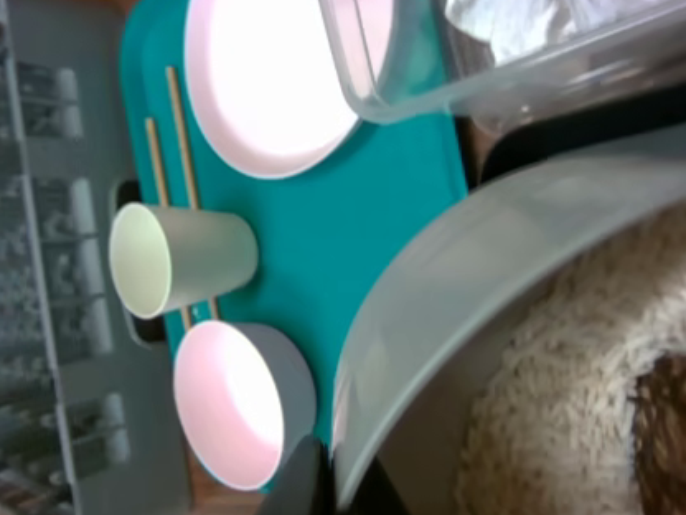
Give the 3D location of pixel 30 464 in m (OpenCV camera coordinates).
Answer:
(-0.365, 0.242, 0.607)

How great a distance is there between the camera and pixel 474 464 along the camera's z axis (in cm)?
12.3

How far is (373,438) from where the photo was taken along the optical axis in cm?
7.2

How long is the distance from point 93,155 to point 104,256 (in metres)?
0.088

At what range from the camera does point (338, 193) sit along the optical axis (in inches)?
13.54

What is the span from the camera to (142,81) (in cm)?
47.5

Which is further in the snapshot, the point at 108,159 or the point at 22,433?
the point at 22,433

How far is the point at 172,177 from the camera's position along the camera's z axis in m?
0.464

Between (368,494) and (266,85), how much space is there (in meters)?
0.344

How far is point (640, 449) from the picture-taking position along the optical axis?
0.112 meters

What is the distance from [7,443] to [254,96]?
0.575 metres

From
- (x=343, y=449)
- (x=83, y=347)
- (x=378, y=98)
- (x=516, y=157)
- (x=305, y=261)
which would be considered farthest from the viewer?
(x=83, y=347)

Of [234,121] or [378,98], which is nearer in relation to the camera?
[378,98]

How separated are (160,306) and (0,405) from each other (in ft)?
1.700

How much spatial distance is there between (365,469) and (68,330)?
43.4cm

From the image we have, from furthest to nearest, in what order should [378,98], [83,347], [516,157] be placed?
[83,347], [516,157], [378,98]

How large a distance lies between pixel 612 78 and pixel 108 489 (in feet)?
1.523

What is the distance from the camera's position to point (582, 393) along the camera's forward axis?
115mm

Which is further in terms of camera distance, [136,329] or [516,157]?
[136,329]

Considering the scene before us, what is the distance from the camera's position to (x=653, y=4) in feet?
0.600

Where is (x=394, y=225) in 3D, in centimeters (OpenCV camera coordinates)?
(3.0, -1.9, 31.8)

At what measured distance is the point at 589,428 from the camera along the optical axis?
4.53 inches

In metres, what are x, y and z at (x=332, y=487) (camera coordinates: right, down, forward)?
(-0.002, 0.035, 0.080)
